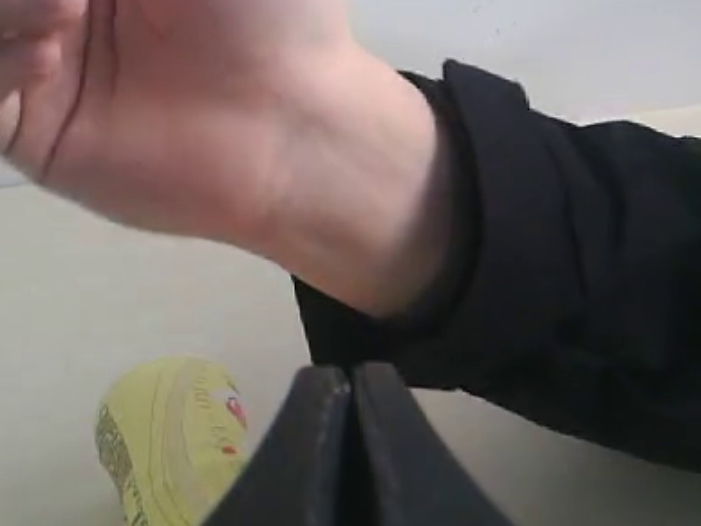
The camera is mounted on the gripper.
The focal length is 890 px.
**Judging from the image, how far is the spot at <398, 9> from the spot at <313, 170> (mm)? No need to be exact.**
454 mm

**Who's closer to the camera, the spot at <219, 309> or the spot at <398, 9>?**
the spot at <219, 309>

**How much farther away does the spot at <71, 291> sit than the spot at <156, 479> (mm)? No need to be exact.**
245 mm

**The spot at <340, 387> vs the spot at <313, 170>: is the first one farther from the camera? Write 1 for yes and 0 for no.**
0

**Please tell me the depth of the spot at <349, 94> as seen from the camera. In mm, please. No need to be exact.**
219 mm

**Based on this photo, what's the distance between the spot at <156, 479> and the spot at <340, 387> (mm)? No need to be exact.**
239 mm

